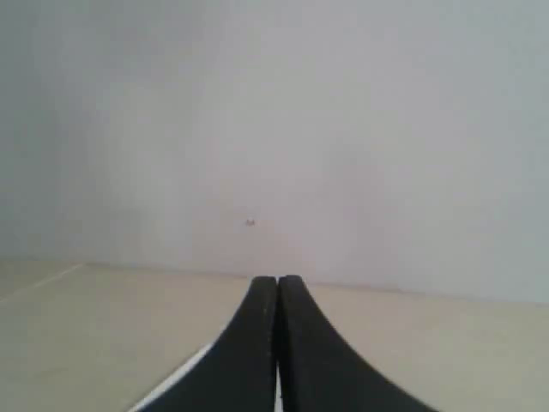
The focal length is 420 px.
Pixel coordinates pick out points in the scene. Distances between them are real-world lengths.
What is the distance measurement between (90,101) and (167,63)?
14.8 cm

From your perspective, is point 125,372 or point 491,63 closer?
point 125,372

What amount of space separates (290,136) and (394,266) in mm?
245

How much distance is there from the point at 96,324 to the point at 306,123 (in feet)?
1.27

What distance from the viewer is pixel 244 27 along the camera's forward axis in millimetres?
591

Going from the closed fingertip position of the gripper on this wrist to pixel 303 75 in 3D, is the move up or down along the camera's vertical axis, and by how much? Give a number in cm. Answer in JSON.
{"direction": "up", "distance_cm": 19.2}

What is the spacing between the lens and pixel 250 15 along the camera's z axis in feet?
1.92

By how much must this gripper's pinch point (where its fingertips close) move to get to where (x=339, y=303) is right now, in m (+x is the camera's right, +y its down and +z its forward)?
(0.093, 0.131, 0.493)

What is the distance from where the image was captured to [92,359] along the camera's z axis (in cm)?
47.6

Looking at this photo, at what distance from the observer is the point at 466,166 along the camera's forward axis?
571 mm

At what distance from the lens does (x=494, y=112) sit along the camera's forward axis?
547 mm

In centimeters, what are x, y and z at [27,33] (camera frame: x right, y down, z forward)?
(-38.5, -24.4, 66.9)

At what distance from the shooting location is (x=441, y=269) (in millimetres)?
614

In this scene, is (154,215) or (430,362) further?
(154,215)

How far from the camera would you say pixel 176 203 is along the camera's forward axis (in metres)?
0.69

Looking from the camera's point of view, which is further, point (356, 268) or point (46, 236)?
point (46, 236)

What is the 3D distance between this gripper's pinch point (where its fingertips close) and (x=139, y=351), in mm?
419

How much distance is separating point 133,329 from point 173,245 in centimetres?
19.5

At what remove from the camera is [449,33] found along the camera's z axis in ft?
1.76

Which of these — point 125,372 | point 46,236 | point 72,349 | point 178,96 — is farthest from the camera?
point 46,236

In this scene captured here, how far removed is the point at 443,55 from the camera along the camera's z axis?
0.54 meters

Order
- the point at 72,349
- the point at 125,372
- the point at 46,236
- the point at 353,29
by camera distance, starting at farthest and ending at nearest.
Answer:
the point at 46,236 → the point at 353,29 → the point at 72,349 → the point at 125,372

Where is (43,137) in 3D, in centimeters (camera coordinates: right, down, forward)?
(-38.3, -8.6, 71.1)

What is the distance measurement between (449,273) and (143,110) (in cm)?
51.6

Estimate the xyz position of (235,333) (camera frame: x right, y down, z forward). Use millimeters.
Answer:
(-8, 29, 86)

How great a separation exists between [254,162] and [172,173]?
0.14m

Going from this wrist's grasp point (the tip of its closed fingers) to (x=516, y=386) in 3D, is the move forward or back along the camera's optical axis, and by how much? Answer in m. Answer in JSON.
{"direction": "forward", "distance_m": 0.299}
